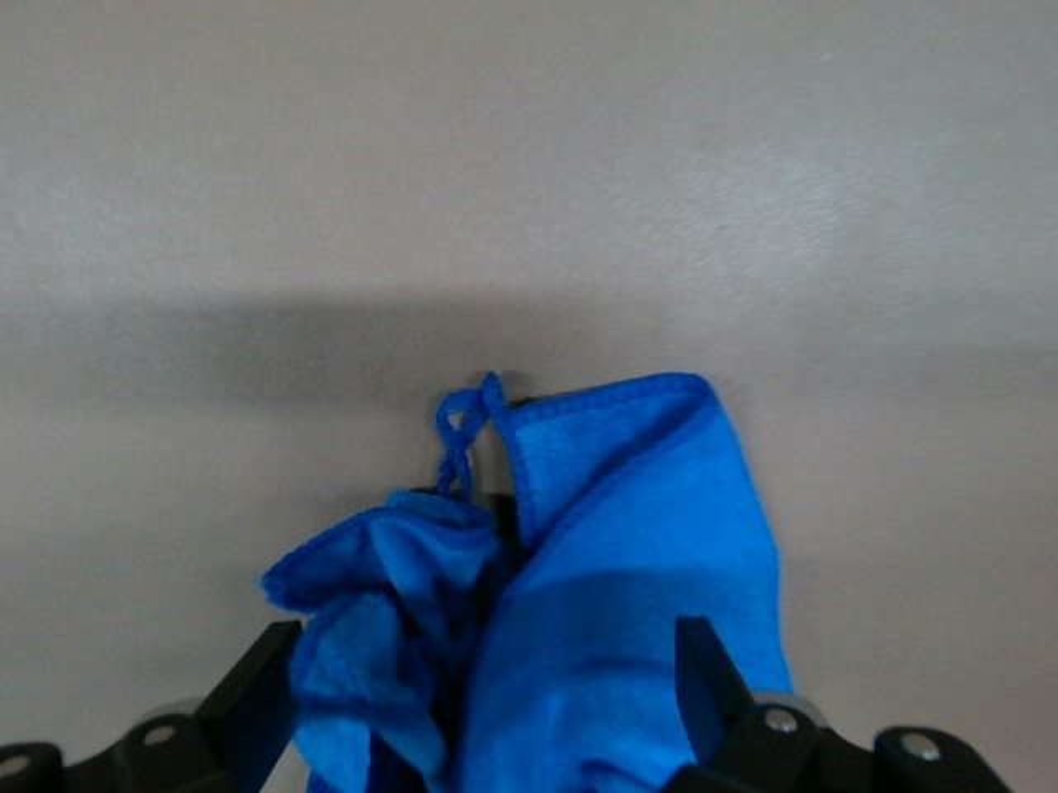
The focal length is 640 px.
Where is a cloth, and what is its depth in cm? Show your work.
Pixel: (471, 661)
Edges: (265, 586), (777, 582)
Apparent size = sqrt((777 - 265)^2 + (586 - 582)^2) = 512 px
True size ≈ 13.3 cm
Distance = focal length * true size / apparent size = 640 * 13.3 / 512 = 16.6 cm
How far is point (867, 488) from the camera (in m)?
0.18
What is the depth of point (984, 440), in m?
0.17
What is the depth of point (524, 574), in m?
0.16
